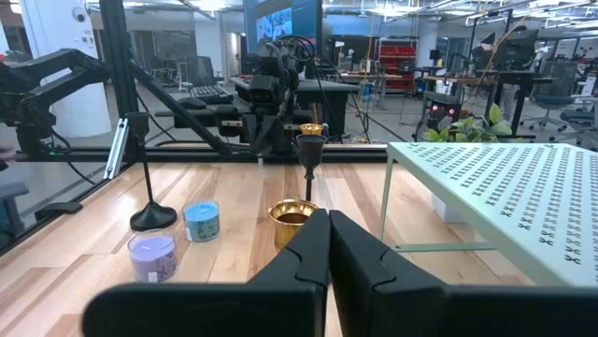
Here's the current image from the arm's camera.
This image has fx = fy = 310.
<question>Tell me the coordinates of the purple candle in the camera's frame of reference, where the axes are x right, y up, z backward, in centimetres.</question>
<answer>(-17.1, -8.9, -35.2)</answer>
